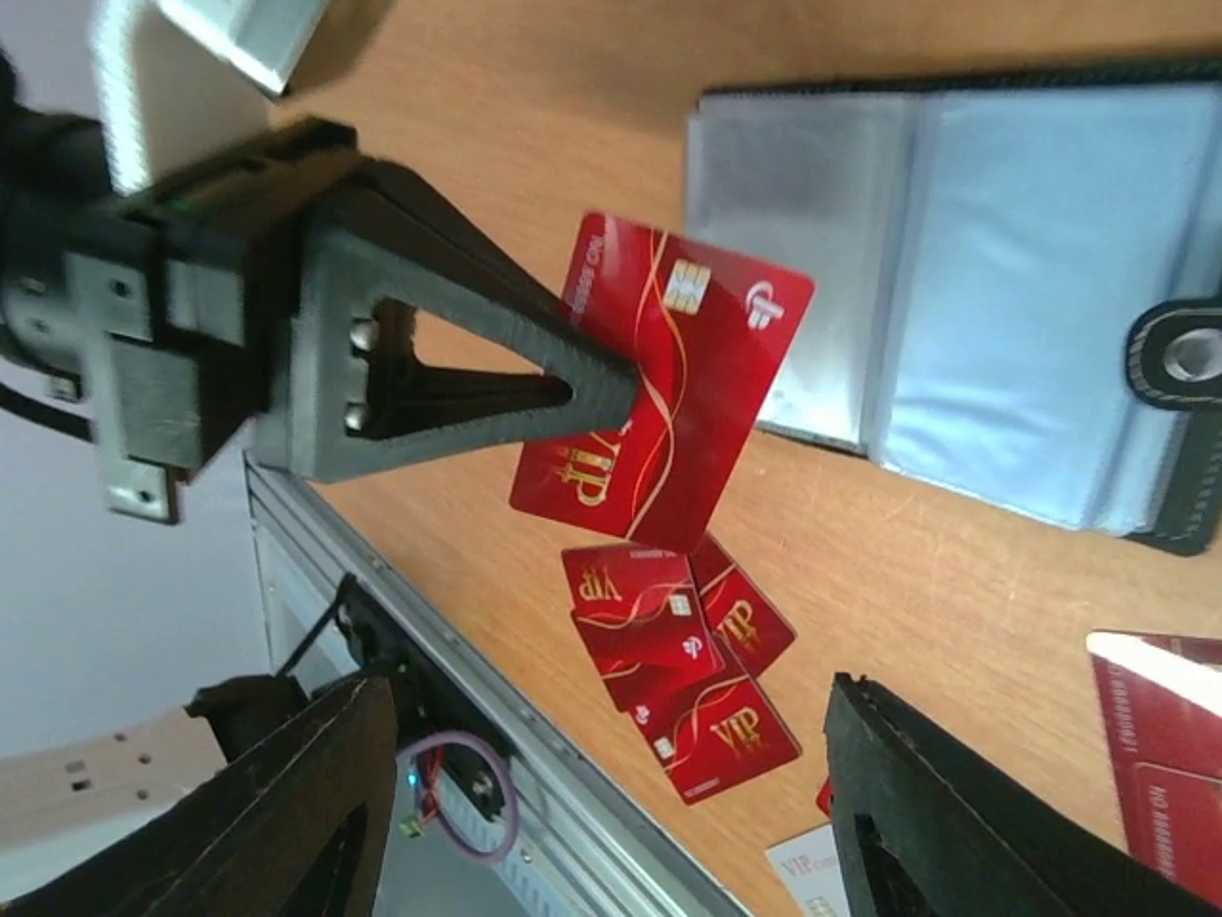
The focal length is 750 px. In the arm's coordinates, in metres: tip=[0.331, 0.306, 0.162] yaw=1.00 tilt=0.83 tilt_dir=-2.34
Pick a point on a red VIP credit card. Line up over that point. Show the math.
Red VIP credit card: pixel (715, 734)
Where the gripper would land: (1023, 474)
Error right in the image ≈ -0.105 m
Error up in the image ≈ -0.144 m
Image right, in the arm's axes = (cos(yaw), sin(yaw)) = (cos(1.00), sin(1.00)) = (0.540, 0.841)
Image up, in the arm's axes = (-sin(yaw), cos(yaw)) = (-0.841, 0.540)
Move = error right * image right + error up * image up = -0.105 * (0.540, 0.841) + (-0.144) * (-0.841, 0.540) = (0.064, -0.166) m
New position = tip + move = (0.331, 0.306) + (0.064, -0.166) = (0.395, 0.140) m
Distance to move = sqrt(0.064^2 + (-0.166)^2) = 0.178 m
Lined up already (within 0.02 m)? 0.178 >= 0.02, so no
